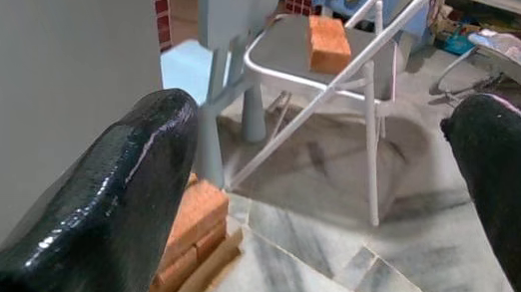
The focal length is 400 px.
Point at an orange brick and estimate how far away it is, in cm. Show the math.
Pixel: (329, 51)
Endpoints: (308, 44), (348, 44)
Size in pixels = 348 - 308 = 40 px
True size ≈ 9.7 cm
Distance = focal length · true size / size in pixels = 400 · 9.7 / 40 = 97.0 cm
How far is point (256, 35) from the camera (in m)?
1.09
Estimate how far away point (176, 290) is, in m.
0.84
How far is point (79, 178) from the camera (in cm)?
6.3
